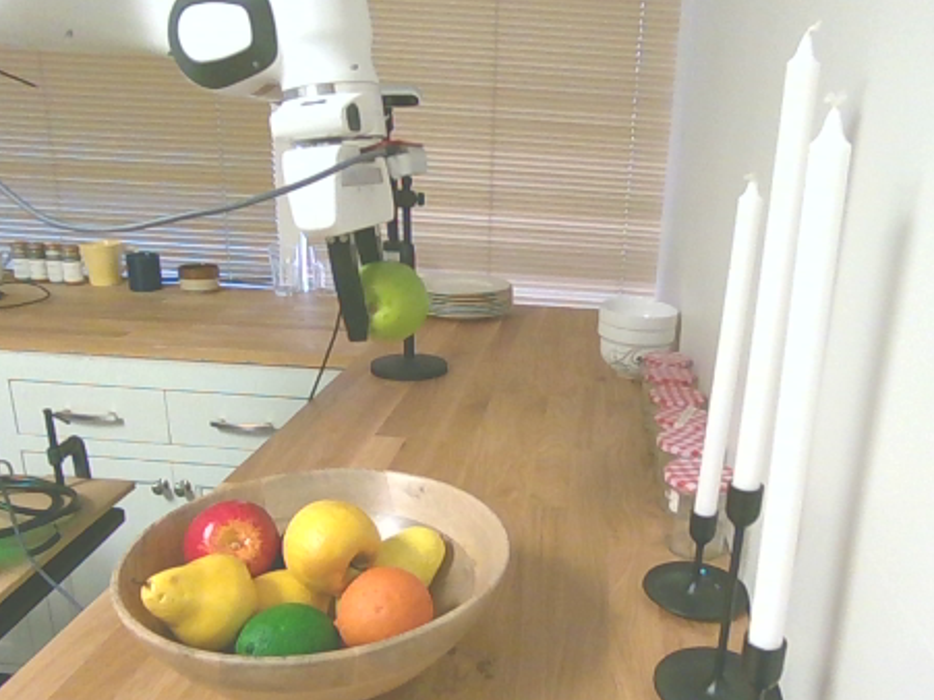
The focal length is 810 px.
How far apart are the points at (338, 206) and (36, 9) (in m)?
0.358
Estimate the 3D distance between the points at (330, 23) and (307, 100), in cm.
6.4
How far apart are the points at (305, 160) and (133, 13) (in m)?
0.320
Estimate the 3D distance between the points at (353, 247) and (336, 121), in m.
0.113
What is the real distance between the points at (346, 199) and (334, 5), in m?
0.158
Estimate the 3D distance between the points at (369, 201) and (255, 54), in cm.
15.2
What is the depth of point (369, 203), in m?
0.749
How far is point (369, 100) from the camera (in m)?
0.699
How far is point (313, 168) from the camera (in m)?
0.645
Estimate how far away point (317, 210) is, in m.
0.650
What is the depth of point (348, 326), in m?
0.739
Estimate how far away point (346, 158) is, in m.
0.686
